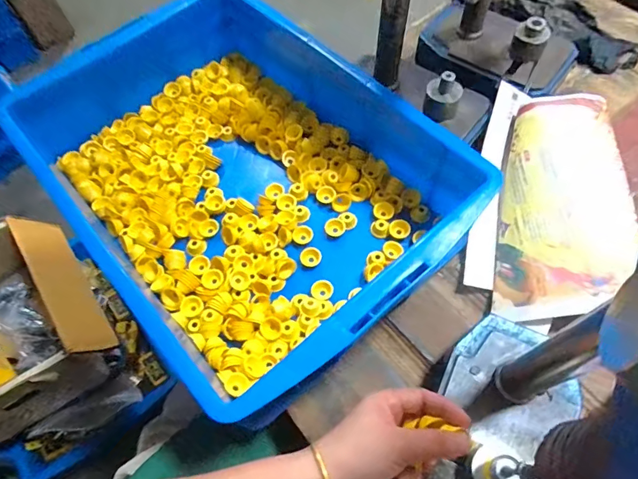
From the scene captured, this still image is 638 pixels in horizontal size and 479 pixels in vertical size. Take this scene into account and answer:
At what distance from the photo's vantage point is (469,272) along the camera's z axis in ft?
1.61

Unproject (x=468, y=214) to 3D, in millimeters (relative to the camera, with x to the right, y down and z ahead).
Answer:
(144, -23, 413)

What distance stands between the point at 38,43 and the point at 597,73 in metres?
1.95

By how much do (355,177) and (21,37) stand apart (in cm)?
170.6

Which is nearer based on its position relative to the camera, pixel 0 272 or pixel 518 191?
pixel 518 191

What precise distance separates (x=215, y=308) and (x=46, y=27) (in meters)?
1.87

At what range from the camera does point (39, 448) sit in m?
0.83

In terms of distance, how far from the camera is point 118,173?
1.873 ft

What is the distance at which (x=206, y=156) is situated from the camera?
22.84 inches

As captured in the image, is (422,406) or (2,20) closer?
(422,406)

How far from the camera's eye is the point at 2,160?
129.5 cm

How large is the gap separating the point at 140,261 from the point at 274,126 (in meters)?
0.25

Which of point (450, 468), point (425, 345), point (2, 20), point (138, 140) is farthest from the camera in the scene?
point (2, 20)

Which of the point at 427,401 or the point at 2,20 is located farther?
the point at 2,20

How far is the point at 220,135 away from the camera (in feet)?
1.99

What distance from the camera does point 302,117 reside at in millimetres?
597

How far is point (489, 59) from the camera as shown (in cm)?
61.7

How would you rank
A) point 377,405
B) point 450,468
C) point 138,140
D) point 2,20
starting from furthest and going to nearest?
point 2,20, point 138,140, point 450,468, point 377,405

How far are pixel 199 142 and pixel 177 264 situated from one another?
0.635ft

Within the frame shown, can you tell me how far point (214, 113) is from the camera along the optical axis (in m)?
0.62

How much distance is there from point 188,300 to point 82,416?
572 mm

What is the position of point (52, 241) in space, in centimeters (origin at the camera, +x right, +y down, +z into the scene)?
(-58.3, 0.7, 91.9)

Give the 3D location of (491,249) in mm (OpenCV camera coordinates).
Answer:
(202, 13, 499)
